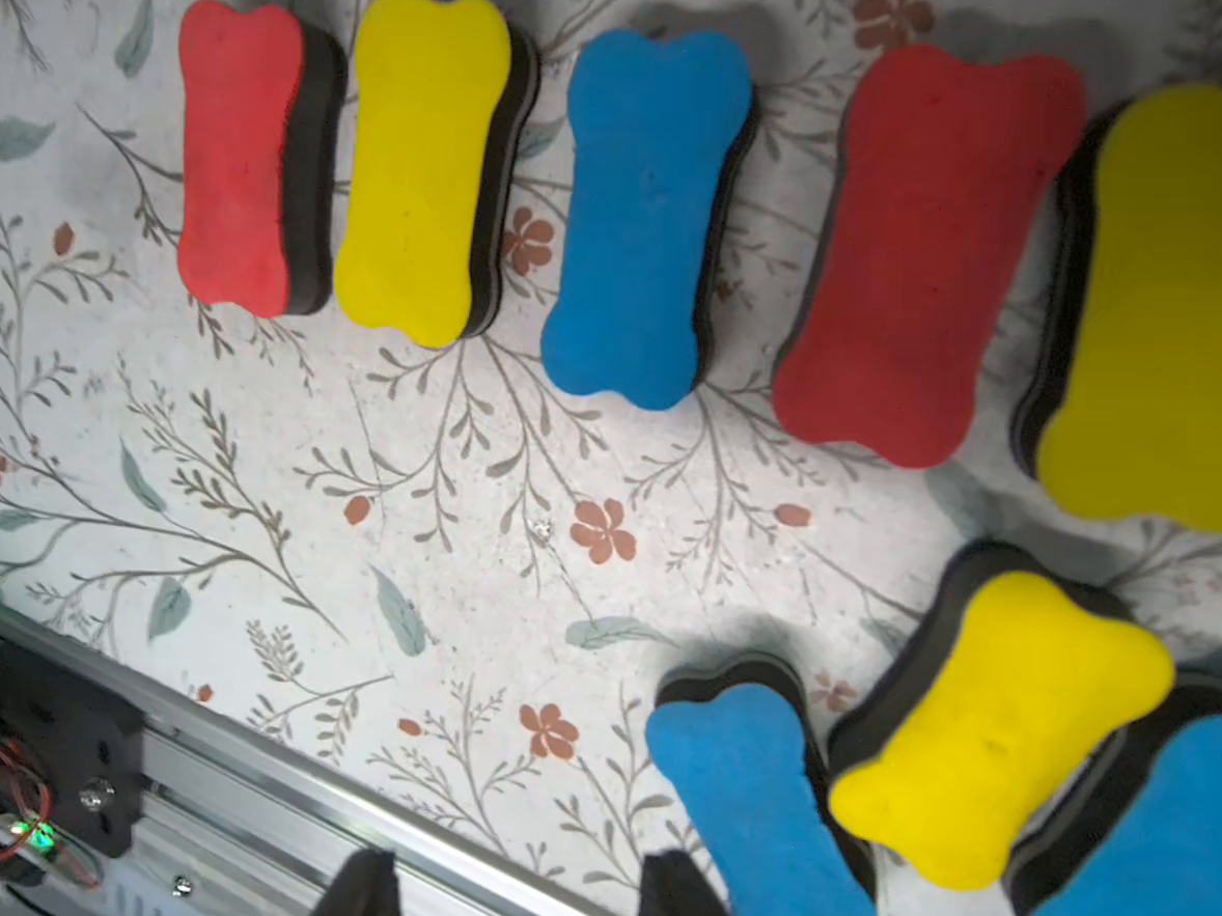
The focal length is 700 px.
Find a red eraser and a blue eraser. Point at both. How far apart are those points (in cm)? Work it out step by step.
Red eraser: pixel (961, 140), depth ~ 12.6 cm
Blue eraser: pixel (656, 96), depth ~ 14.3 cm
Offset across the image ~ 5.4 cm
Depth offset = 14.3 - 12.6 = 1.7 cm
Straight-line distance = sqrt(offset across the image**2 + depth offset**2) = sqrt(5.4**2 + 1.7**2) = 5.7 cm
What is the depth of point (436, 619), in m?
0.219
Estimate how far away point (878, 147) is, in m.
0.130
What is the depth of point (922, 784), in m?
0.156
